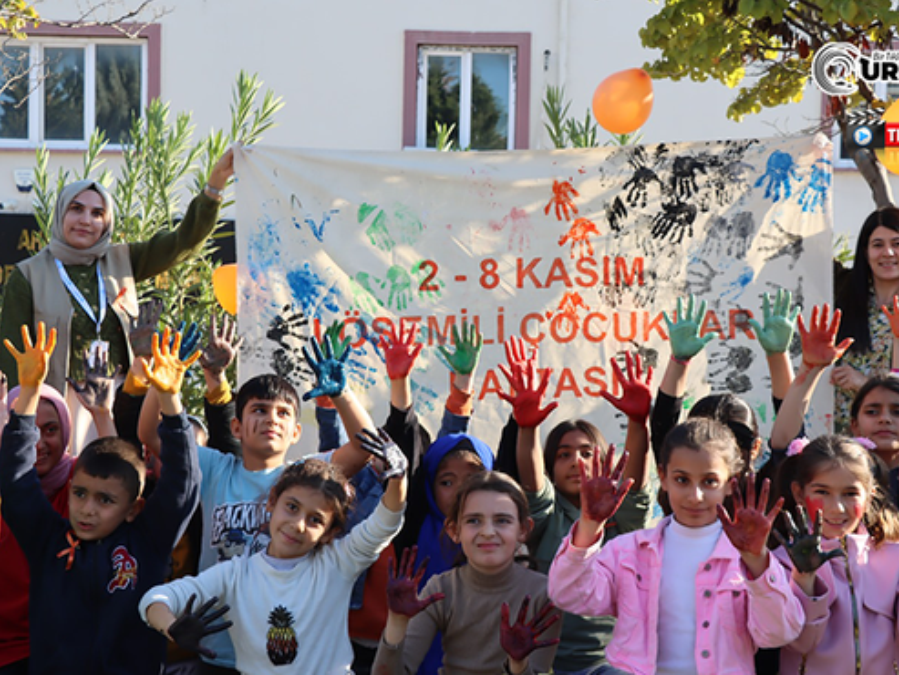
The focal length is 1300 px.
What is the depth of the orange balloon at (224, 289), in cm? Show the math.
Endpoints: (231, 263), (231, 315)
Actual size: about 24.8 cm
Size in pixels = 315 - 263 = 52 px
Depth = focal length * actual size / size in pixels = 1300 * 24.8 / 52 = 620.0 cm
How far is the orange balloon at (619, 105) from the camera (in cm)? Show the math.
Endpoints: (624, 69), (624, 134)
Actual size: about 31.1 cm
Size in pixels = 134 - 69 = 65 px
Depth = focal length * actual size / size in pixels = 1300 * 31.1 / 65 = 622.0 cm
